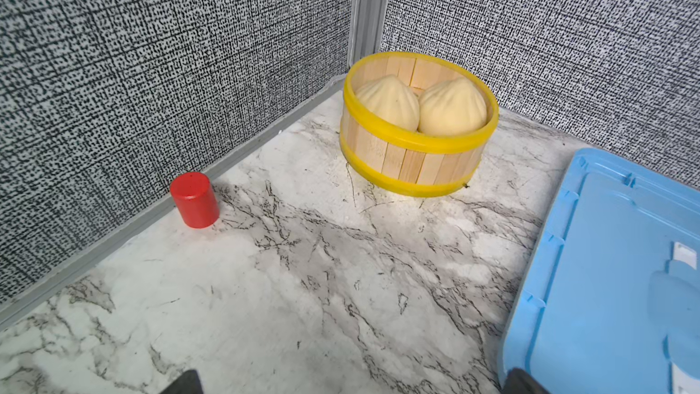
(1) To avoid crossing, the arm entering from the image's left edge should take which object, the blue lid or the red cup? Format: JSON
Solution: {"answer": "the red cup"}
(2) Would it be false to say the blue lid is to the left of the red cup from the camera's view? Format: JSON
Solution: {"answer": "yes"}
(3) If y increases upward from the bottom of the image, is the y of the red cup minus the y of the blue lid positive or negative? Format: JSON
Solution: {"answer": "positive"}
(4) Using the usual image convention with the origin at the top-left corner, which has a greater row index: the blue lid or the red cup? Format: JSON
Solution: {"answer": "the blue lid"}
